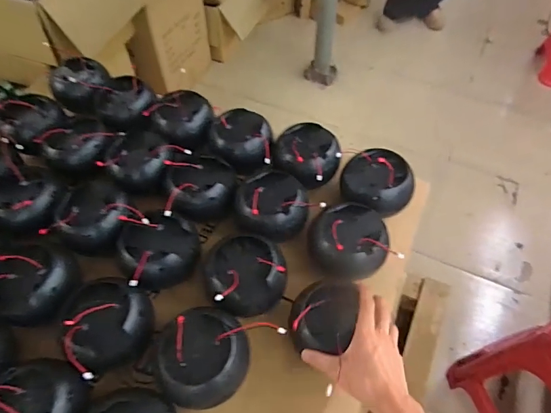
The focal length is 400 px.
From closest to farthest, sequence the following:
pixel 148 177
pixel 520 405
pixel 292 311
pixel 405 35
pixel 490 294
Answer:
pixel 292 311 → pixel 148 177 → pixel 520 405 → pixel 490 294 → pixel 405 35

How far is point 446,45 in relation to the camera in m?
2.208

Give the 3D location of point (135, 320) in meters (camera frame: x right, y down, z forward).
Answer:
(-0.198, 0.161, 0.560)

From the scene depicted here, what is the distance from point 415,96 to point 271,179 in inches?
60.31

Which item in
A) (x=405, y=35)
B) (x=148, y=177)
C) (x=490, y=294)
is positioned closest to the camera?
(x=148, y=177)

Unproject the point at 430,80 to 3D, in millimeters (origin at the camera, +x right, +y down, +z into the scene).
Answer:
(781, -637, 2002)

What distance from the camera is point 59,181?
73.5 centimetres

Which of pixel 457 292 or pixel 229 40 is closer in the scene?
pixel 457 292

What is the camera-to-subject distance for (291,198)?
672 mm

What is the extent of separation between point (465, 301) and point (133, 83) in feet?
4.090

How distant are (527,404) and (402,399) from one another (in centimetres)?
97.0

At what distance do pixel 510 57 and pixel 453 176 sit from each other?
960 millimetres

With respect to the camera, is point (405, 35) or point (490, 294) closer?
point (490, 294)

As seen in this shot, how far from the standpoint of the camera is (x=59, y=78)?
86.8cm

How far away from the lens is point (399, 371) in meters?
0.484

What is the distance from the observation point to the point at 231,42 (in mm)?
1956

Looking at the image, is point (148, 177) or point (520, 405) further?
point (520, 405)

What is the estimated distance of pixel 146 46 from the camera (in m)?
1.609

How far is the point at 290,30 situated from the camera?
2075 mm

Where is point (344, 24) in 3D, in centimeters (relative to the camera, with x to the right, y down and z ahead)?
(39.4, -104.2, 226.5)

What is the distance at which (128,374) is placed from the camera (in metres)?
0.584

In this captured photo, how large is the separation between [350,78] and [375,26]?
1.691 feet

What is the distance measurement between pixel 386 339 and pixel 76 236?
503 millimetres
